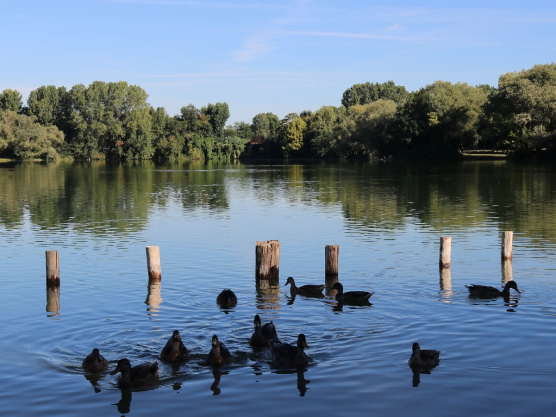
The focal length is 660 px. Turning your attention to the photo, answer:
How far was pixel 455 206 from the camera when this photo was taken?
4357cm

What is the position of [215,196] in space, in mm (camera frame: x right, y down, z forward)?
(-5359, -1041, 56338)

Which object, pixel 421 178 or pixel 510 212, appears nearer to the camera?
pixel 510 212

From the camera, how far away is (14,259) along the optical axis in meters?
26.2

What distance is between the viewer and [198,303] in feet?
61.6

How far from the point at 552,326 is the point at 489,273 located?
22.0ft

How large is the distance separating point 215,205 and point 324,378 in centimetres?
3593

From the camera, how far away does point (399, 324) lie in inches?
639

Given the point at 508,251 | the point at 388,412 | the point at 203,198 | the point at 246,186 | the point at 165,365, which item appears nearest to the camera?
the point at 388,412

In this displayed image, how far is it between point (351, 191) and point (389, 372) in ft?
152

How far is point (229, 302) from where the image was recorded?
60.2ft

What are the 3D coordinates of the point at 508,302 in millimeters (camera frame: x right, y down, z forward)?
(6354, 2598, 18174)

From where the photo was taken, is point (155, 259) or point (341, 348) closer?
point (341, 348)

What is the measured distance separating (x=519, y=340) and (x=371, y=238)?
16120 mm

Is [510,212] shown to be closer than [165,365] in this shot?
No

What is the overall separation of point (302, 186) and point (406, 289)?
4651cm

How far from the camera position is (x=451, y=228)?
33365mm

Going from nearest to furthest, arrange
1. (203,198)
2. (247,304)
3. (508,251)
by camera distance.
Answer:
1. (247,304)
2. (508,251)
3. (203,198)

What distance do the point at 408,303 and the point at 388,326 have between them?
2507 millimetres

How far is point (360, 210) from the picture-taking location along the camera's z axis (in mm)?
42975

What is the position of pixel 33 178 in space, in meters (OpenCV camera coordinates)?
(-29.16, -3.55, 78.89)

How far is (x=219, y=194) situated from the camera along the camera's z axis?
189 feet

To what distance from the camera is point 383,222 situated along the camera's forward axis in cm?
3697
